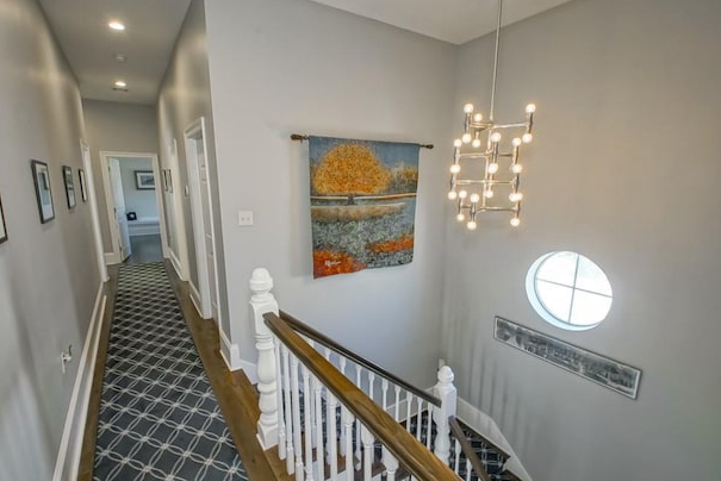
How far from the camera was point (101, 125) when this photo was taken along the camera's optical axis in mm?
5503

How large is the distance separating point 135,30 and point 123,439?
3.39 m

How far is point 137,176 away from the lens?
9275 millimetres

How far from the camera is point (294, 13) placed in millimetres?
2481

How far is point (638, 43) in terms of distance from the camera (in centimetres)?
228

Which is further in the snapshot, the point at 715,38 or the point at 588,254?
the point at 588,254

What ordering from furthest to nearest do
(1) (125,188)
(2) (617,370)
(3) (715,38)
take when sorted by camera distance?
(1) (125,188)
(2) (617,370)
(3) (715,38)

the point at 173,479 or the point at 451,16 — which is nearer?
the point at 173,479

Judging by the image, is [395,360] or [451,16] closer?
[451,16]

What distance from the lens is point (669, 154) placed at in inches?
87.0

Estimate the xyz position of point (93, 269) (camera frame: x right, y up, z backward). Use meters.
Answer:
(-2.97, -0.32, -3.66)

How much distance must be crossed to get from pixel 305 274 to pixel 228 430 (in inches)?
49.4

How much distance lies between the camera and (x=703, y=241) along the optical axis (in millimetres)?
2104

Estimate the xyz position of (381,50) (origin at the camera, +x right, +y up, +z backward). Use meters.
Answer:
(0.19, 1.69, -2.96)

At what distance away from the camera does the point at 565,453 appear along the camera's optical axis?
9.53ft

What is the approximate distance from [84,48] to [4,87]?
2.63 meters

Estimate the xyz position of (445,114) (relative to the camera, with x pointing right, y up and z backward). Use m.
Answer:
(0.89, 1.32, -3.50)

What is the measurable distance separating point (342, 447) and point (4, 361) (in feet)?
6.17

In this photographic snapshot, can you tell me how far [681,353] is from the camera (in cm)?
223

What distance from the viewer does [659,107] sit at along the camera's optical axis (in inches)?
87.7

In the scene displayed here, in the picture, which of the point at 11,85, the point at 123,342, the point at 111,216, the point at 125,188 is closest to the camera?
the point at 11,85

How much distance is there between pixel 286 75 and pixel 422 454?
100 inches

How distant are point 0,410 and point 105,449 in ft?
3.32
